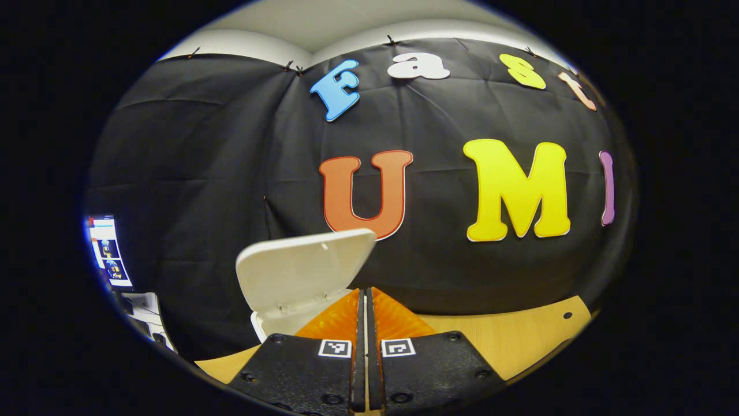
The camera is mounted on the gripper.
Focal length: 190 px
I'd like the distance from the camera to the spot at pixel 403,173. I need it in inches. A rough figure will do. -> 19
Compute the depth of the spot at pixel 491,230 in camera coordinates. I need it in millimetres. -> 395
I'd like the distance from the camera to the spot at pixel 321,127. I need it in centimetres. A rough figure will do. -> 61
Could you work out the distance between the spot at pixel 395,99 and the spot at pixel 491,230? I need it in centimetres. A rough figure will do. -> 54
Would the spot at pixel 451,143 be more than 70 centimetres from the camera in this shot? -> No
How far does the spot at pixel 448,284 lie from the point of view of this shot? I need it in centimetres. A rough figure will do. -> 45
